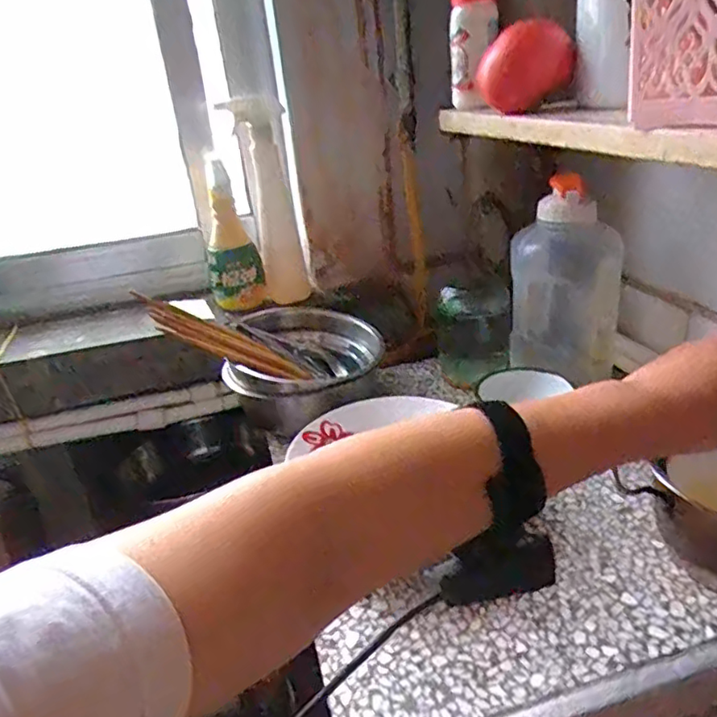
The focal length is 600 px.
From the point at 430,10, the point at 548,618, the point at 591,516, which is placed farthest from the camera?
the point at 430,10

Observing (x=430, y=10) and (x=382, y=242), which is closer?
(x=430, y=10)

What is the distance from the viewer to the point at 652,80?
1.041 ft

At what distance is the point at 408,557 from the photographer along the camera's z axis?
0.289 m

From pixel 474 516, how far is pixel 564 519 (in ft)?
0.857

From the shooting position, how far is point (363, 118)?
2.646 feet

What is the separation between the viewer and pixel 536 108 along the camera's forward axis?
475 millimetres

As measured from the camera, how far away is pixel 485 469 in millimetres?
299

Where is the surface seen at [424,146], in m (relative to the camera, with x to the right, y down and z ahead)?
(0.088, -0.282, 0.792)

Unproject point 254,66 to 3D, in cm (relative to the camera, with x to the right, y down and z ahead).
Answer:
(-14.6, -40.9, 83.6)

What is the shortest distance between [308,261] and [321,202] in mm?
84

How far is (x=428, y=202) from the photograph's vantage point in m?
0.828

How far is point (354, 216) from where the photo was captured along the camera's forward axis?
2.789 ft

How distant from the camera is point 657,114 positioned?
32.2cm

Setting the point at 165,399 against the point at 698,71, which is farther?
the point at 165,399

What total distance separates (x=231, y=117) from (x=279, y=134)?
0.262 ft

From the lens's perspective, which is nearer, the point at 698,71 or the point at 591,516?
the point at 698,71

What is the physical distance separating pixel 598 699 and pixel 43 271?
765mm

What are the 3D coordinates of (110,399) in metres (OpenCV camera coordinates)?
(-0.324, 0.053, 0.780)

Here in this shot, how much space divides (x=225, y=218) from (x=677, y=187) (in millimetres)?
524

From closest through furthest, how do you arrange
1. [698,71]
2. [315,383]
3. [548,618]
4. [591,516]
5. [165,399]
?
[698,71], [548,618], [591,516], [315,383], [165,399]

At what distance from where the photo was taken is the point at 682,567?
0.466 m

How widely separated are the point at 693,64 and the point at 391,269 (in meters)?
0.593
